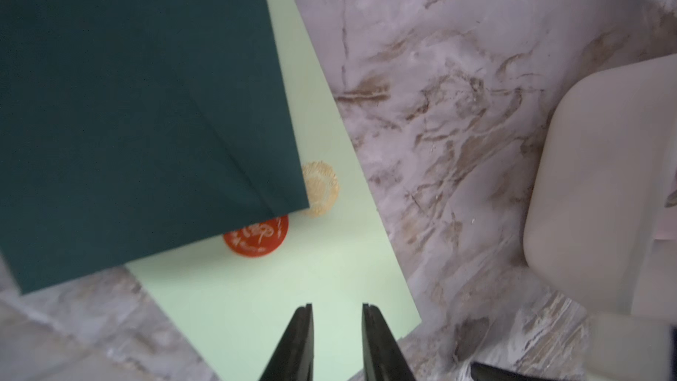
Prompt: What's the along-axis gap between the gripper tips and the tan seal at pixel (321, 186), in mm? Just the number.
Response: 49

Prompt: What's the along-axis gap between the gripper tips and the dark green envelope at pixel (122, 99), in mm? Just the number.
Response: 32

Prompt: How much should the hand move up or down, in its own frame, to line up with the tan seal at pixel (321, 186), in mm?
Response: up by 26

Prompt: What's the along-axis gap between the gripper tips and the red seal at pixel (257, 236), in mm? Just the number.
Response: 33

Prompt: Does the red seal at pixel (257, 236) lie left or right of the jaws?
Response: left

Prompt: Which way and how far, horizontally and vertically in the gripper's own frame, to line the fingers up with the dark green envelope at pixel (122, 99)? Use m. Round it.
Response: left by 0.08, then up by 0.07

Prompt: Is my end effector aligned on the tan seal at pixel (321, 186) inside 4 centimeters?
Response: yep

